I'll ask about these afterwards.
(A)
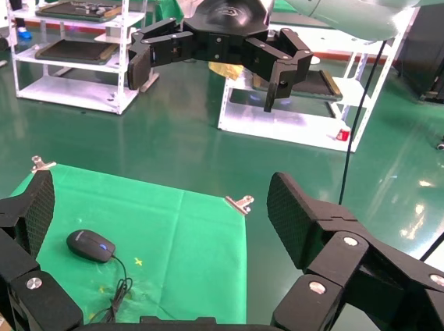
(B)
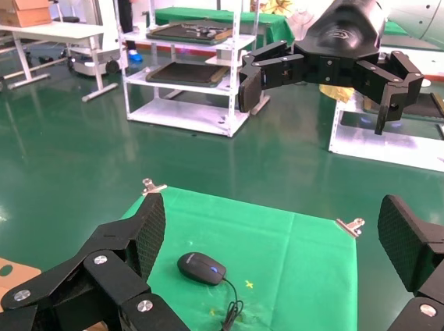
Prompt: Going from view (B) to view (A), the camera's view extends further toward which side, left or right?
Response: right

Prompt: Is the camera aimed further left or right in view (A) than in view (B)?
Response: right

